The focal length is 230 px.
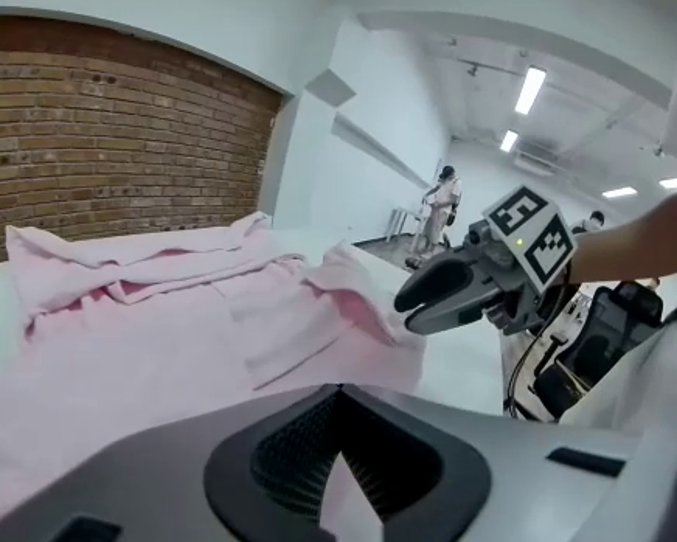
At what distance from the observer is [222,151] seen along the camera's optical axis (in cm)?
129.4

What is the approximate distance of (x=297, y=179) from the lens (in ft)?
5.558

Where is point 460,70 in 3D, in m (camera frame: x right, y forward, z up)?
(1.851, 2.690, 3.048)

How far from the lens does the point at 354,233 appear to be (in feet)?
11.214

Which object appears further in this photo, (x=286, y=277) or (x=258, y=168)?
(x=258, y=168)

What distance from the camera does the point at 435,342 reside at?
33.2cm

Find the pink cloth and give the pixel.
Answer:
(343, 496)

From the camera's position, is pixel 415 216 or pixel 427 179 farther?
pixel 427 179

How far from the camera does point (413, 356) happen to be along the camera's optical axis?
264mm

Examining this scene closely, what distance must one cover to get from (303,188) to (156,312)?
1725 millimetres

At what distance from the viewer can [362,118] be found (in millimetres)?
2151

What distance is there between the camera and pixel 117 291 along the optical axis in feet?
0.664

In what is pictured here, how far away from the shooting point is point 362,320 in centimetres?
28.6

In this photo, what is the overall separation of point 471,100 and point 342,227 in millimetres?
3623

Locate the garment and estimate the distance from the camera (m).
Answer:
[148,334], 0.178 m

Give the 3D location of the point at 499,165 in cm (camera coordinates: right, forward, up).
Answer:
(408.4, 501.8, 269.7)

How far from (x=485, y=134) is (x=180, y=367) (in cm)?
694.2

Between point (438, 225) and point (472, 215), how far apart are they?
217.6 centimetres

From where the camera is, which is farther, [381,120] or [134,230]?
[381,120]
